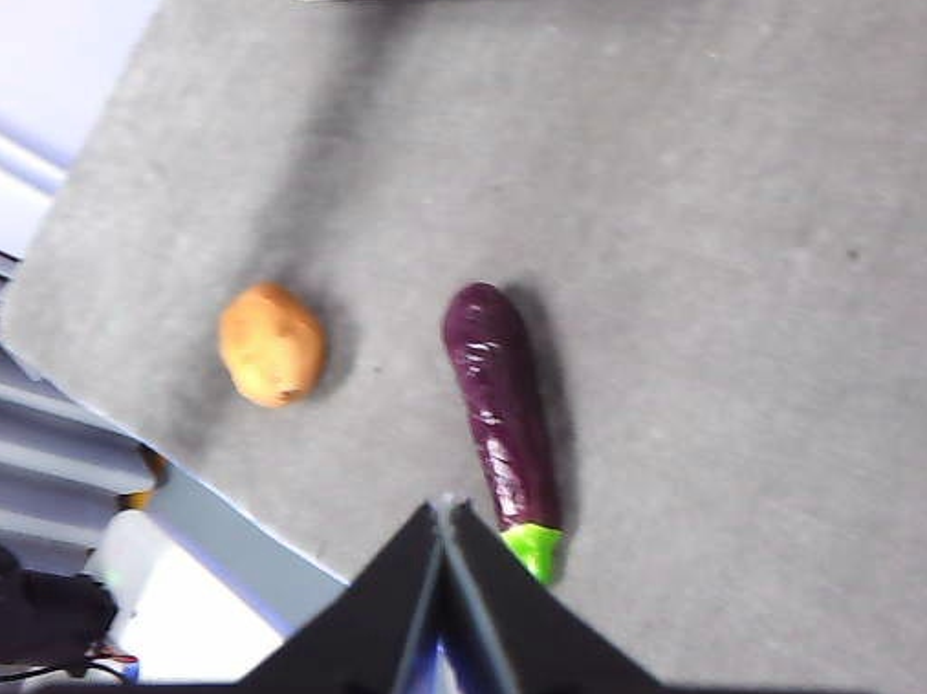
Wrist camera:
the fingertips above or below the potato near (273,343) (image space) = below
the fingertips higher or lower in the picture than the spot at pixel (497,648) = higher
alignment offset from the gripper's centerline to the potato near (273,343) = 108 millimetres left / 102 millimetres down
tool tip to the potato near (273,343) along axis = 364 millimetres
